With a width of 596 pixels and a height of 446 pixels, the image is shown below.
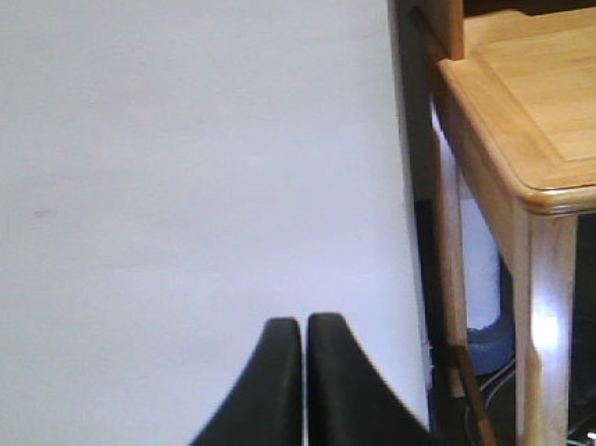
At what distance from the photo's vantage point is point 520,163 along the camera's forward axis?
55.5 centimetres

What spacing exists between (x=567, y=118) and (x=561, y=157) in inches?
2.76

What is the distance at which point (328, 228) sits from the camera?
877mm

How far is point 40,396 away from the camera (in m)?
1.029

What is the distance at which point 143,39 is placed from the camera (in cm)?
74.4

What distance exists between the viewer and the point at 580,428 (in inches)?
48.27

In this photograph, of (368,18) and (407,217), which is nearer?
(368,18)

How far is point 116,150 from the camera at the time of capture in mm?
816

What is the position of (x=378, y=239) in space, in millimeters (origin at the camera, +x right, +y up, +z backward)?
(104, -21, -888)

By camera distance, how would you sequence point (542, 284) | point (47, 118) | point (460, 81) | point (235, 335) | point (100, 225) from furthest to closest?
point (235, 335)
point (100, 225)
point (47, 118)
point (460, 81)
point (542, 284)

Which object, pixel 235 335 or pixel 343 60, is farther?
pixel 235 335

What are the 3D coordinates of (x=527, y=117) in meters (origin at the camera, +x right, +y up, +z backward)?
(0.205, 0.094, -0.615)

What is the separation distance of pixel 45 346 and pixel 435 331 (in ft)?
2.203

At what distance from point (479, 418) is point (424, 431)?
1096 millimetres

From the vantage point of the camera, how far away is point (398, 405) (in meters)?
0.089

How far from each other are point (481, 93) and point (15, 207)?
56.8 cm

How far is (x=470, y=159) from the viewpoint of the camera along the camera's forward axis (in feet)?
2.257

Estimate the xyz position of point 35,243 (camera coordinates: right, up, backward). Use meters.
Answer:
(-0.334, -0.026, -0.885)

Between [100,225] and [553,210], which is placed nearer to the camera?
[553,210]

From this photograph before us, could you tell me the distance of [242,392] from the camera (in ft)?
0.300

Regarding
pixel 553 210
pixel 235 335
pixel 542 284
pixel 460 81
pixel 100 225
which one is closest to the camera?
pixel 553 210

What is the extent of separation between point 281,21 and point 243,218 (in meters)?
0.255

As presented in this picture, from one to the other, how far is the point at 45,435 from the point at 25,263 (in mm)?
320
